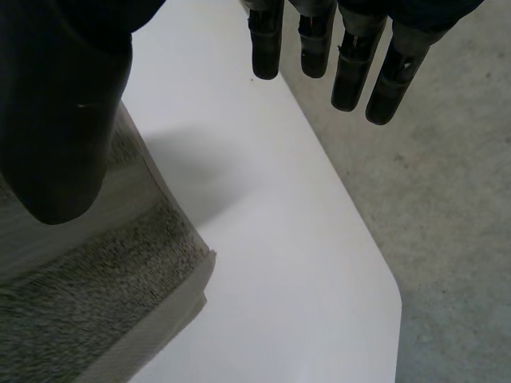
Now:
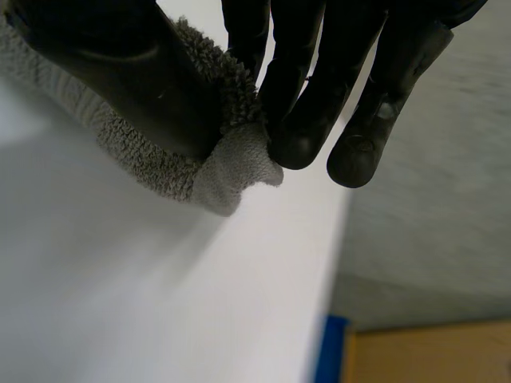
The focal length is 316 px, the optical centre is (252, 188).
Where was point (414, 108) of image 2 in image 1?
[471, 267]
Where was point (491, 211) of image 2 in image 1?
out of view
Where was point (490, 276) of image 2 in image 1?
out of view
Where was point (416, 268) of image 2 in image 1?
out of view
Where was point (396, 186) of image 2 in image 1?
[448, 344]
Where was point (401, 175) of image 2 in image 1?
[454, 334]
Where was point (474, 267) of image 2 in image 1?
out of view
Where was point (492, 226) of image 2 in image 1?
out of view
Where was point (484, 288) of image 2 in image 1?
out of view
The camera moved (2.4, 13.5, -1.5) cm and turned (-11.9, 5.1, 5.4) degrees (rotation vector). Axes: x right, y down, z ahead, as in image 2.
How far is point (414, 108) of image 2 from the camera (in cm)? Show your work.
Same point in image 1: (471, 267)
Lens distortion: small
With the camera's turn undone = (471, 267) rotated by (11.9, -5.1, -5.4) degrees = (430, 180)
Parallax in y = 180 - 108 = 72 px
Pixels from centre = 180 - 188 = -8 px
Depth = (focal length * move down - pixels from centre * move ahead) / parallax = (316 * 13.5 - (-8) * (-1.5)) / 72 = (4266 - 12) / 72 = 4254 / 72 = 59.1 cm
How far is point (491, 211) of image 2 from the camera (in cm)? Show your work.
Same point in image 1: out of view, so can't triangulate
Estimated depth ≈ 63.2 cm
